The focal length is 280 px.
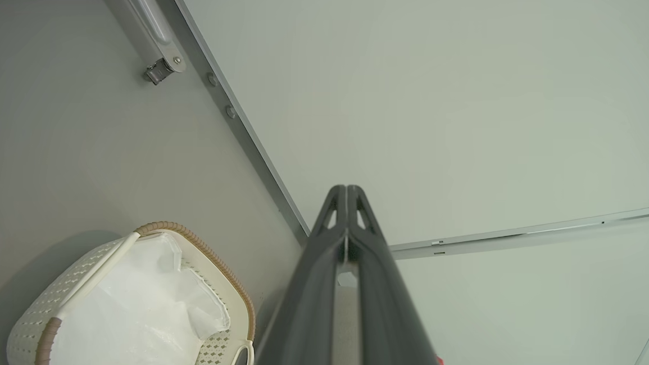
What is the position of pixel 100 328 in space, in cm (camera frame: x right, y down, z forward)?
(-30.6, 19.9, 36.2)

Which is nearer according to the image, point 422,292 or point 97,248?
point 97,248

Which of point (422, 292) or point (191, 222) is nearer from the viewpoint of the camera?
point (191, 222)

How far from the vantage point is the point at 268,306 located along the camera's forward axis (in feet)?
2.503

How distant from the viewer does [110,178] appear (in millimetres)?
495

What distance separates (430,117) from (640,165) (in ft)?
1.676

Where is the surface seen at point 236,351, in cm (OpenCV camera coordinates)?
(-16.4, 31.6, 49.6)

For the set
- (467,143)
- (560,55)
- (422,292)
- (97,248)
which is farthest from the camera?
(422,292)

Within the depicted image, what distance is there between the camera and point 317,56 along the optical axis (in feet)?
2.139

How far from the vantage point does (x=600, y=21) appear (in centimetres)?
47.8

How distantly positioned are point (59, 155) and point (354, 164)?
0.603 m

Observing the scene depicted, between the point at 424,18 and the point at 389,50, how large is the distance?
91mm

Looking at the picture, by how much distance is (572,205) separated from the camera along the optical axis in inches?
26.70

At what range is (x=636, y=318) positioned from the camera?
0.793 meters

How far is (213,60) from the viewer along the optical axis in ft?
2.301

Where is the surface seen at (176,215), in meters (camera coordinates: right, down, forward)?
(-0.316, 0.070, 0.595)

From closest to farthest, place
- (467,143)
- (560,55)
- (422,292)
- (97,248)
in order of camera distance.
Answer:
(97,248), (560,55), (467,143), (422,292)

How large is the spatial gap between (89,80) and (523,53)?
844 mm

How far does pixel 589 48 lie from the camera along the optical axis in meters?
0.504

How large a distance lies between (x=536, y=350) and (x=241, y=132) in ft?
4.439

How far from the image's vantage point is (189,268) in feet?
1.467

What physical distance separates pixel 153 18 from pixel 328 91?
1.260 feet

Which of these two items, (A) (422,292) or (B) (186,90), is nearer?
(B) (186,90)
